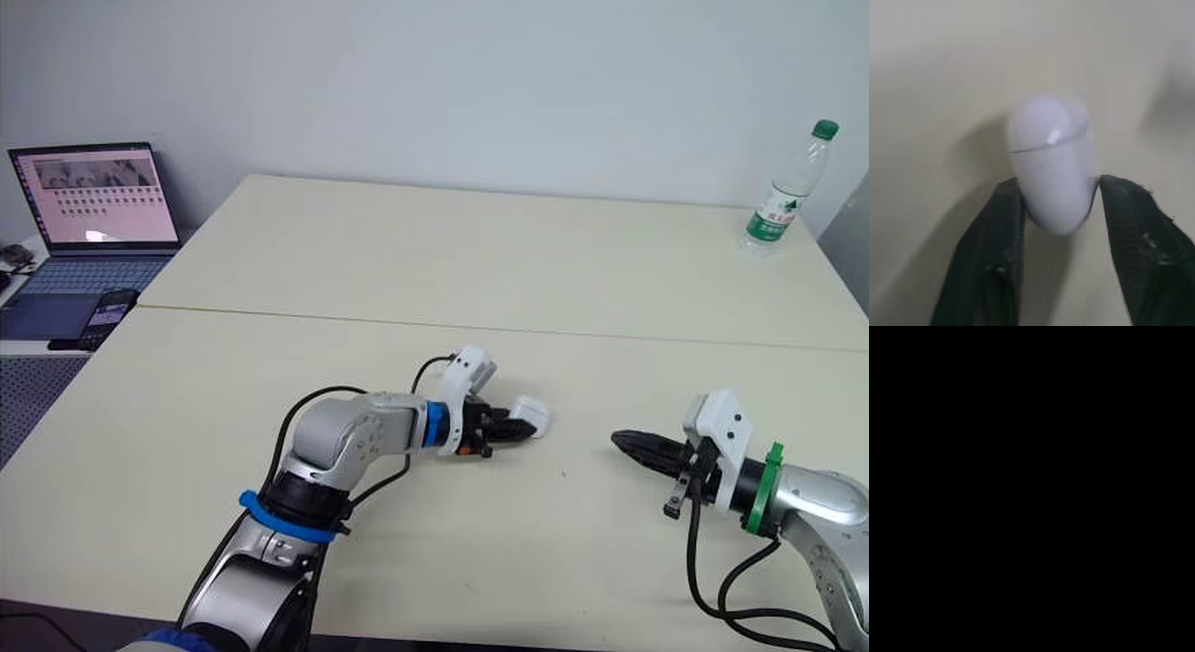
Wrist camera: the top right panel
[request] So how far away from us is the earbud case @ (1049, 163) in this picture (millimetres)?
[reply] 72 millimetres.
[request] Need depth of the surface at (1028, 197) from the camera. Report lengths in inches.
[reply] 3.1 inches.
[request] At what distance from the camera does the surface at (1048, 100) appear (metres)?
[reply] 0.086 metres.
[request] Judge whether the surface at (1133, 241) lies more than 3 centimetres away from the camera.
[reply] Yes.
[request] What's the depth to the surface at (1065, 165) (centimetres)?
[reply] 7.4 centimetres.
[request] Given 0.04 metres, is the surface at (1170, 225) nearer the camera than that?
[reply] No.
